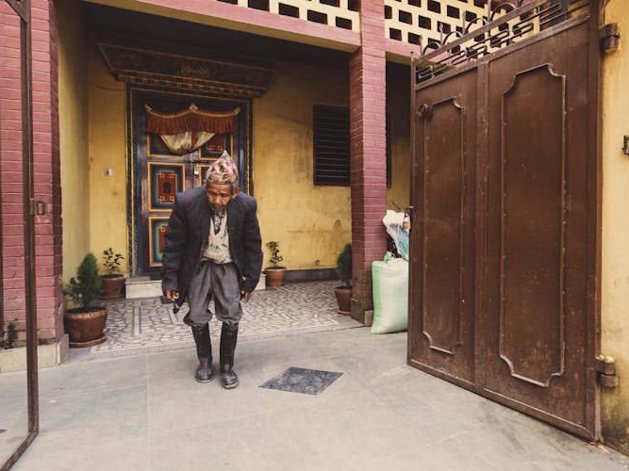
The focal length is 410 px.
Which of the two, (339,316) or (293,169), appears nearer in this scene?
(339,316)

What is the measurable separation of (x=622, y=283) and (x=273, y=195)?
6662 millimetres

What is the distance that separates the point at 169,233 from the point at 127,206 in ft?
15.3

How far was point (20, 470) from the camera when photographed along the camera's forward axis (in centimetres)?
220

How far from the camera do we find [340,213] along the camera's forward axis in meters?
8.87

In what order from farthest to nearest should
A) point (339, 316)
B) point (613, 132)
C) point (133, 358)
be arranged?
point (339, 316) → point (133, 358) → point (613, 132)

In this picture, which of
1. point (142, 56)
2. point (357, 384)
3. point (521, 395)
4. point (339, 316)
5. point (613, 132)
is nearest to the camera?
point (613, 132)

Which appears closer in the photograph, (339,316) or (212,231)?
(212,231)

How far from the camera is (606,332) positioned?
2.34m

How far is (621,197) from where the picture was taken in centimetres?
225

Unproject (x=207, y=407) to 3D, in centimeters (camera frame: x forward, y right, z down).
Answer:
(290, -74, 120)

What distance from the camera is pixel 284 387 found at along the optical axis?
322 cm

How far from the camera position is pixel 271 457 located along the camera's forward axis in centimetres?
228

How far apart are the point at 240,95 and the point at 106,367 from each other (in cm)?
575

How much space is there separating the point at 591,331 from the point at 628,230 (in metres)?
0.61

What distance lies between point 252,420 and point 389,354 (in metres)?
1.69

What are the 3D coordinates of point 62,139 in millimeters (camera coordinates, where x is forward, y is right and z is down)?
(4896, -2938, -1119)

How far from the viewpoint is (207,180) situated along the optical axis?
10.3ft

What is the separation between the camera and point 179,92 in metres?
7.50

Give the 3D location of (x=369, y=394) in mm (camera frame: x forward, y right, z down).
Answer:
(3080, 413, 1196)

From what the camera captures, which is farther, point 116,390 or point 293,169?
point 293,169

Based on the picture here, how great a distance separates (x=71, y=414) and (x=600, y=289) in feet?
11.3

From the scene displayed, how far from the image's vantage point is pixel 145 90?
7.32 m
